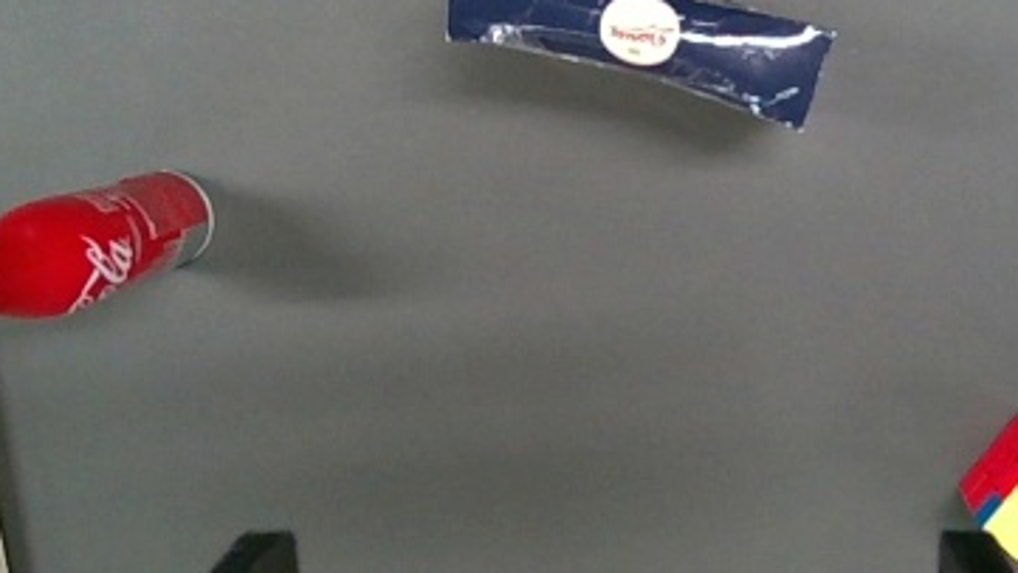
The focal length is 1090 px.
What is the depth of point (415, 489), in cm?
60.5
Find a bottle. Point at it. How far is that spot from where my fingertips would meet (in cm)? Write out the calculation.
Where the fingertips would meet: pixel (607, 553), depth ≈ 15.5 cm
Bottle: pixel (52, 255), depth ≈ 46.3 cm
Ahead = object depth − fingertip depth = 46.3 − 15.5 = 30.8 cm
Right of the fingertips ≈ -25.8 cm
Down from the fingertips ≈ -2.1 cm
Straight-line distance = √(ahead² + right² + down²) = √(30.8² + (-25.8)² + (-2.1)²) = 40.2 cm
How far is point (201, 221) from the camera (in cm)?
57.6
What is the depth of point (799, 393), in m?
0.593
